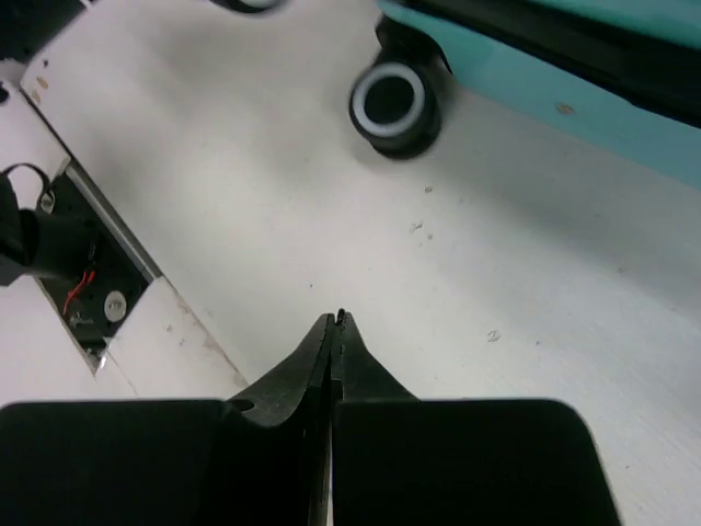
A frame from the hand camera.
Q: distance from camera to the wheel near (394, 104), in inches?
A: 11.5
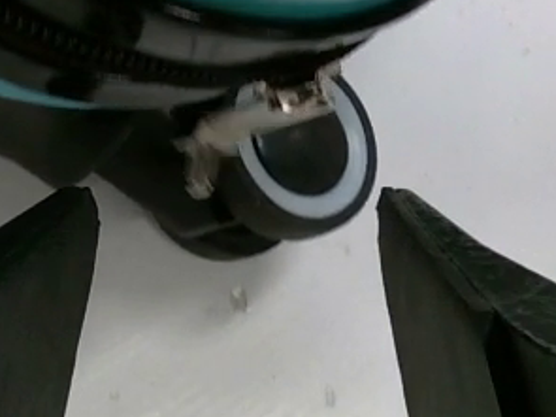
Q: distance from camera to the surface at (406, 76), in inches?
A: 11.6
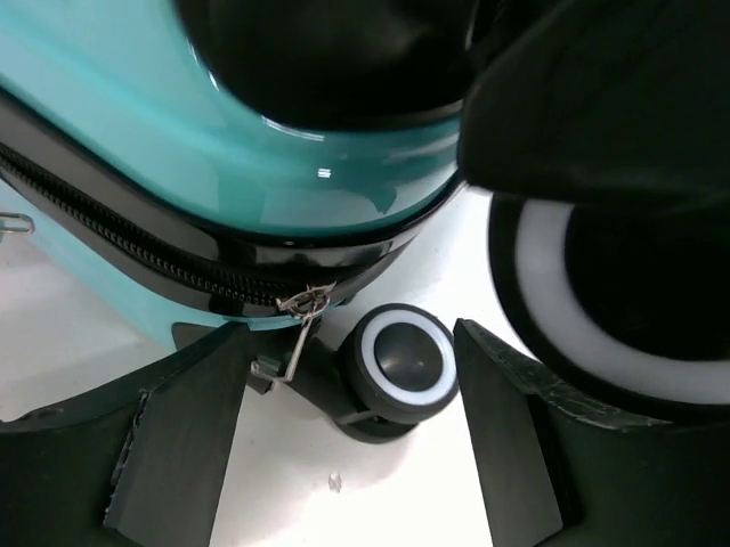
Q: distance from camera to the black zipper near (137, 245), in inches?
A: 4.4
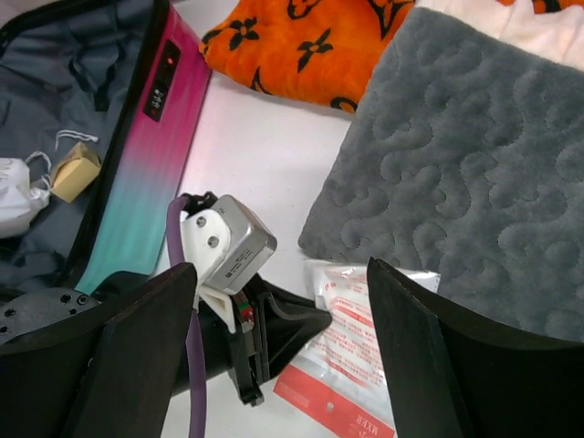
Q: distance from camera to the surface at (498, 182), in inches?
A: 10.5
